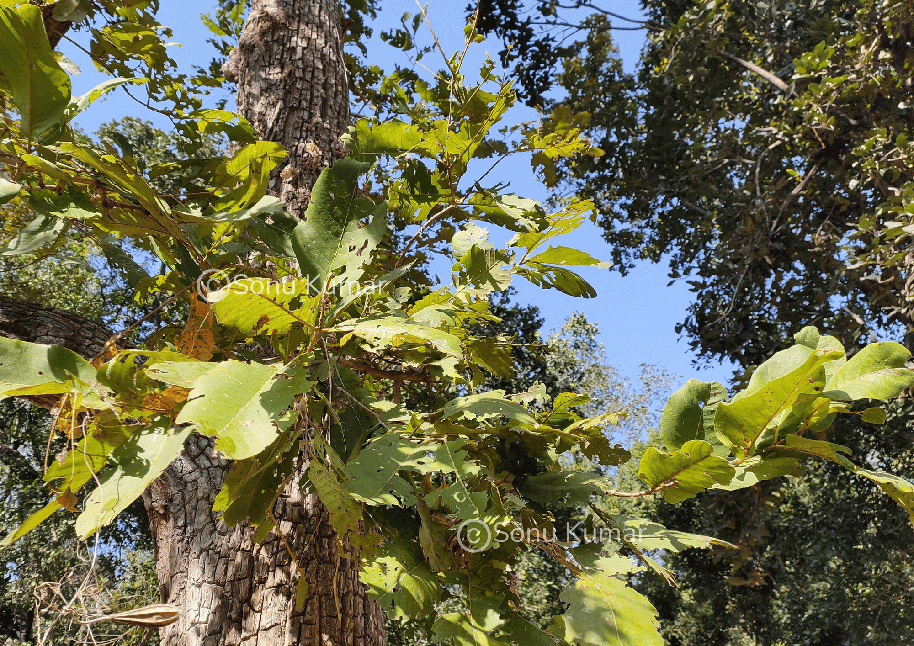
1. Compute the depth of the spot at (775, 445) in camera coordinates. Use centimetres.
Its depth is about 88.3cm.
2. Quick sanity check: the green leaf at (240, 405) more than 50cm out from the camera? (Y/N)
Y
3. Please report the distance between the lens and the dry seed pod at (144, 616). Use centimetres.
81.2cm, roughly.
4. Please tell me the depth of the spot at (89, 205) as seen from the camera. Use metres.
About 1.021m from the camera.
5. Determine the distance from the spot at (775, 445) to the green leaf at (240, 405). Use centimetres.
roughly 69.7cm
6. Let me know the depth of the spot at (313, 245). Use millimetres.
The depth is 1013mm.
